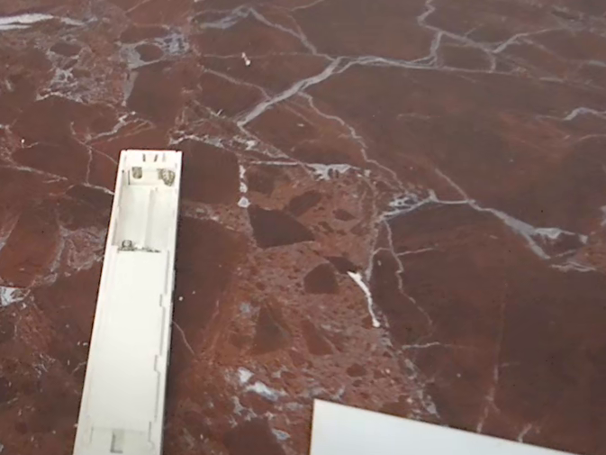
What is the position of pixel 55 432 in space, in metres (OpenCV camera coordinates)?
(-0.092, 0.074, 0.213)

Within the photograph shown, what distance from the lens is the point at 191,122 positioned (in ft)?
1.11

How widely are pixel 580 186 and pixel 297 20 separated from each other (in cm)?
17.9

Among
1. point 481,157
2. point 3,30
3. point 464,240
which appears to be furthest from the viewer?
point 3,30

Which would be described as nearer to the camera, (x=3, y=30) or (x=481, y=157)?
(x=481, y=157)

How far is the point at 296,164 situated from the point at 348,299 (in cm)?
7.9

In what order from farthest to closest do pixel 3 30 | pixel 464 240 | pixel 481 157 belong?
pixel 3 30 > pixel 481 157 > pixel 464 240

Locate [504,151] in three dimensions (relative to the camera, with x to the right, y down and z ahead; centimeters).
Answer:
(8.9, -3.3, 35.0)

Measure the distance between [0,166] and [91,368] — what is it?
14.6 cm

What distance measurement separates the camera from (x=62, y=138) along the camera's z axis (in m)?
0.32

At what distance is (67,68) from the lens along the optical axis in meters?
0.36

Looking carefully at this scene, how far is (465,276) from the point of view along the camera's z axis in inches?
11.62

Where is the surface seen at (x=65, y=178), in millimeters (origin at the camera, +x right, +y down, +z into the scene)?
(-121, -25, 299)

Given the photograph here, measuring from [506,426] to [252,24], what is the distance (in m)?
0.26

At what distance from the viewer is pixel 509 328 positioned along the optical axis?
281mm

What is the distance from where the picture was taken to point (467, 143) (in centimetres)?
35.1

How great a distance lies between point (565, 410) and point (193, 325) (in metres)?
0.14

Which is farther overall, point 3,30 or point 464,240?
point 3,30

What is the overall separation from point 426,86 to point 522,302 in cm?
13.6

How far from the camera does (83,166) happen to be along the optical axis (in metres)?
0.31

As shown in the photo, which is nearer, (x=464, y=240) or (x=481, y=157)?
(x=464, y=240)

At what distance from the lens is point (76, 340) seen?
241 mm

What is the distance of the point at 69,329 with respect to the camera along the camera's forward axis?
0.24 metres
